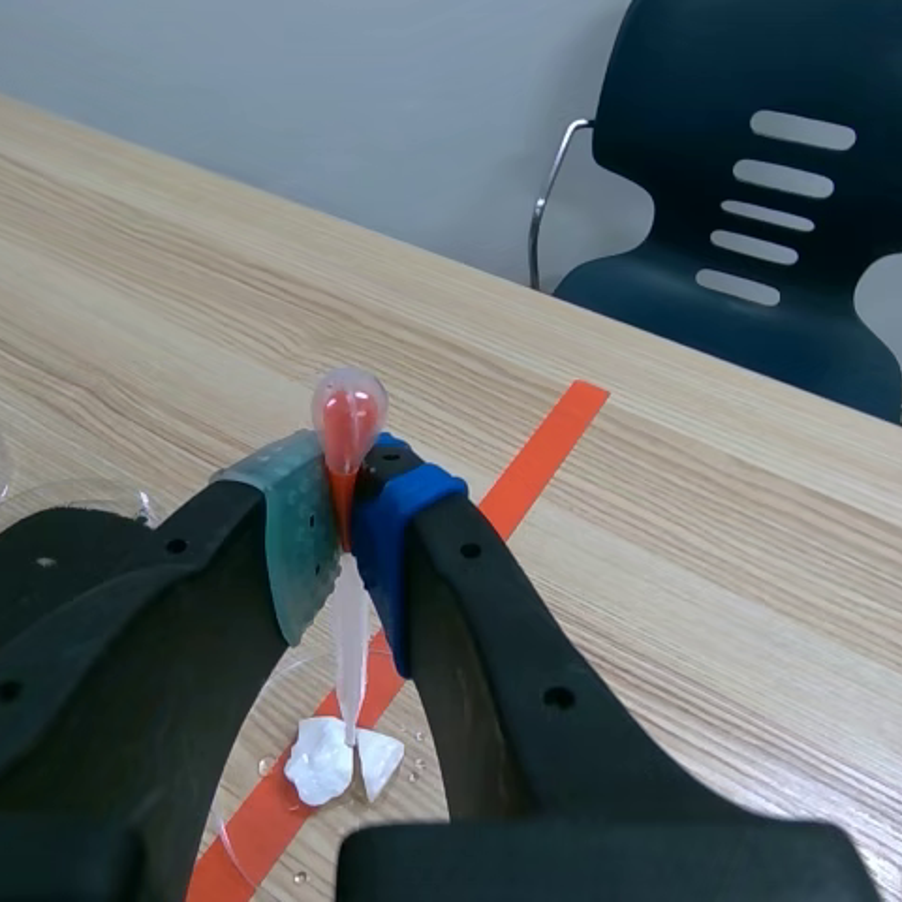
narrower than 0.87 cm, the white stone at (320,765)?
no

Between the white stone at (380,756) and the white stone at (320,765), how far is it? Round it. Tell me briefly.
roughly 2 cm

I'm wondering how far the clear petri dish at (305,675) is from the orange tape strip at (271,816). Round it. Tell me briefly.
About 5 cm apart.

